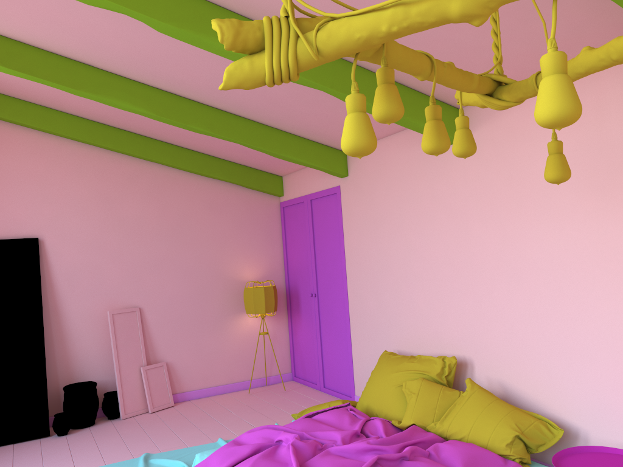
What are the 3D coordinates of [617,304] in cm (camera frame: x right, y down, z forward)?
(197, 42, 347)

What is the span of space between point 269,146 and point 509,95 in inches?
145

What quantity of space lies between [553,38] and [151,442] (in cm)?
535

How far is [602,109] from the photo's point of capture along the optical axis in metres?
3.50

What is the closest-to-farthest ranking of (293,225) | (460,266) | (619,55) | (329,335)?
(619,55), (460,266), (329,335), (293,225)

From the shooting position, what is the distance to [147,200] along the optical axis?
6949mm

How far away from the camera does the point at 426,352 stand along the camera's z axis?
16.9 feet

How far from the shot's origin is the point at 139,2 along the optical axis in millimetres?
3373

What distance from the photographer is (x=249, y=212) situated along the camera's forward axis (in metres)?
7.60

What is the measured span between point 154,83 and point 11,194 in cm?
247

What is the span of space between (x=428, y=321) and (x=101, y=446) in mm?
3498

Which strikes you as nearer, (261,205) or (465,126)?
(465,126)

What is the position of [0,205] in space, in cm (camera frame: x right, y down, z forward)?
(-356, -39, 617)

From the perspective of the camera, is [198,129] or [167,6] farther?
[198,129]

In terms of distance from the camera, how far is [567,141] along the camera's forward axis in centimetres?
372

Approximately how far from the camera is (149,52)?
177 inches

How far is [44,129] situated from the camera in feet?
20.7

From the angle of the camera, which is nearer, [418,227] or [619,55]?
[619,55]

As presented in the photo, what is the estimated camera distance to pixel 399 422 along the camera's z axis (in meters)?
4.32

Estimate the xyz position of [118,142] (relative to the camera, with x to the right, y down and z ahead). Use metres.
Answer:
(-2.40, -1.21, 6.69)

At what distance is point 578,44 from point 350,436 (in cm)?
309

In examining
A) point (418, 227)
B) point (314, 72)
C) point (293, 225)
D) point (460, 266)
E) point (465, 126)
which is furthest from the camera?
point (293, 225)

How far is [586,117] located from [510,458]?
2359mm
